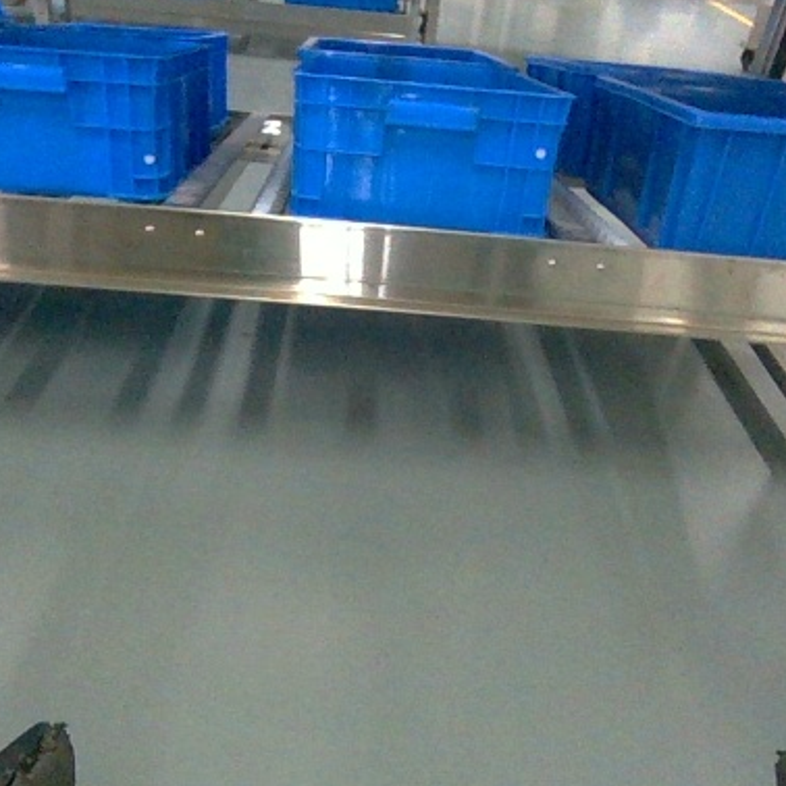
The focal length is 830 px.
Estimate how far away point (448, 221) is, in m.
1.038
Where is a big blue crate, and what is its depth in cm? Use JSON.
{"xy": [410, 140], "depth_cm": 98.4}
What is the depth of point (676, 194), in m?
0.970
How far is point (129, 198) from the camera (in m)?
1.069
